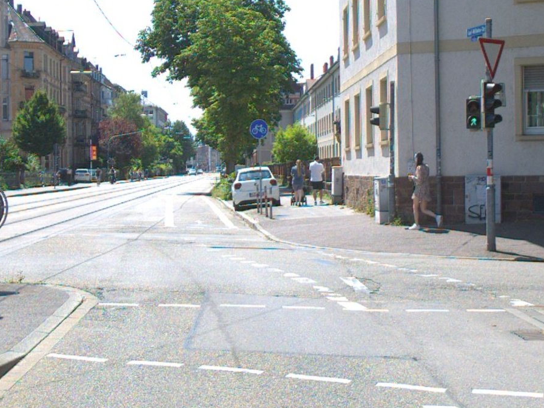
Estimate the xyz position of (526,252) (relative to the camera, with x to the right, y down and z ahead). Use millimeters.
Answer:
(4633, 840, 18015)

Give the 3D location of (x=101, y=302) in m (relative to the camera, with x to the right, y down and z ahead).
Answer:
(-1.94, 1.07, 11.12)

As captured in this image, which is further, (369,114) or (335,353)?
(369,114)

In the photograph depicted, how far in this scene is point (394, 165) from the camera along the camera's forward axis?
77.7ft

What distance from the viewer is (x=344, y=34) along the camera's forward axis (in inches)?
1337

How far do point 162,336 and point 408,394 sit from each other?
292 centimetres

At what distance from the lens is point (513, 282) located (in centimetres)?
1323

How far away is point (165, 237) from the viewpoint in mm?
22009

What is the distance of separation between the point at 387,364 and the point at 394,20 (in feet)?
54.8

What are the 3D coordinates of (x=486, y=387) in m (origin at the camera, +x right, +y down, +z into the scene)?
(1.56, 1.27, 7.24)

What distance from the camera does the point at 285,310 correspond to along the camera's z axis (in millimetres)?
10800

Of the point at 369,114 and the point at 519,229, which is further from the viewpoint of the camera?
the point at 369,114

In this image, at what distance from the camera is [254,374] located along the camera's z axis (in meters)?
7.48

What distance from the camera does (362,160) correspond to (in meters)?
29.9

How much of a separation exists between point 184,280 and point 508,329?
15.8ft

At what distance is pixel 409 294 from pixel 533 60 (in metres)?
11.5

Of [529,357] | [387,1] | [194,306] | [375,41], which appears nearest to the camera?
[529,357]

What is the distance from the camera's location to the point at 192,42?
60220 millimetres

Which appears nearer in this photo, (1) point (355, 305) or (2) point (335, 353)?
(2) point (335, 353)

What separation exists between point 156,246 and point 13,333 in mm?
10436

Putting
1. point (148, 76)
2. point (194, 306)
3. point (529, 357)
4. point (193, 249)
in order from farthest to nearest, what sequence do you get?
1. point (148, 76)
2. point (193, 249)
3. point (194, 306)
4. point (529, 357)

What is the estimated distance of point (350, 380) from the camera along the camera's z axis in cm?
741

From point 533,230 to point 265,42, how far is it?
34.1 meters
